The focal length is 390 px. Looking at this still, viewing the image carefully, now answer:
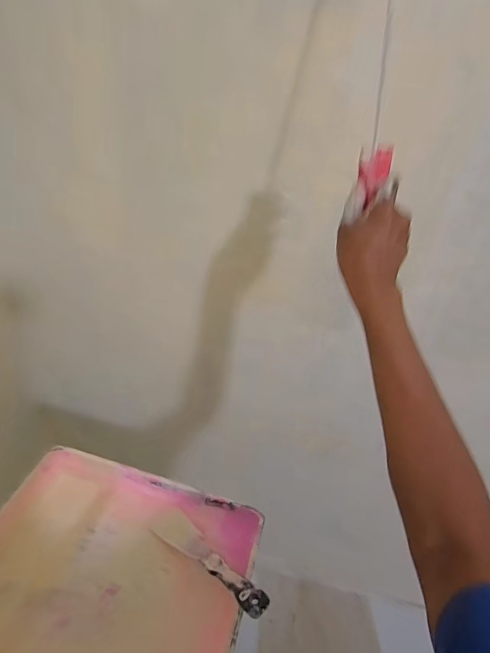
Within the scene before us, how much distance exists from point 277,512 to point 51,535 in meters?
0.93

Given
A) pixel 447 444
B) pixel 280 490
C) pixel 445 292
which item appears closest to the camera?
pixel 447 444

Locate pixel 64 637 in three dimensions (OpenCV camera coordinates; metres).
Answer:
(-0.216, 0.374, 0.469)

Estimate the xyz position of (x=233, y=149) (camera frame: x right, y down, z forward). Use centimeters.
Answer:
(-1.9, -29.9, 65.5)

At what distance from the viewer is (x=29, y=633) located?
46.6 cm

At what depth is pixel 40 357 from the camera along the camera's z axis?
86.0cm

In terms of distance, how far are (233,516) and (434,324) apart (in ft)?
1.51

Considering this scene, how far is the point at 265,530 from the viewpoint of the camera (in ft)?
4.25

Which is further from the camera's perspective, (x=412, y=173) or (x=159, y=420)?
(x=159, y=420)

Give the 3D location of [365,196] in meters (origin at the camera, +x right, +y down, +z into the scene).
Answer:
(0.127, -0.137, 0.404)

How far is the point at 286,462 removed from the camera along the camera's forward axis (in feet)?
4.42

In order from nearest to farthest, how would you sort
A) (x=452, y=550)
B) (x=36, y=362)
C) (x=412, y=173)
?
1. (x=452, y=550)
2. (x=412, y=173)
3. (x=36, y=362)

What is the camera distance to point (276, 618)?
1235mm

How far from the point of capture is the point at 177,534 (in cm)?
56.7

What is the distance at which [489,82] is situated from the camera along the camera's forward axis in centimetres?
50.9

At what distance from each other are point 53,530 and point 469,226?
2.537 ft

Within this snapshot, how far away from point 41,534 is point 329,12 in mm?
816

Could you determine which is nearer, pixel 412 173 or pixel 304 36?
pixel 304 36

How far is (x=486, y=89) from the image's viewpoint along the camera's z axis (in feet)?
1.69

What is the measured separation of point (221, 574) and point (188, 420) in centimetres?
58.1

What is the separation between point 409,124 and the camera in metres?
0.55

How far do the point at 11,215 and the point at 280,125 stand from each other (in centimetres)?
50.7

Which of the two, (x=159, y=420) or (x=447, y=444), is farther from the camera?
(x=159, y=420)
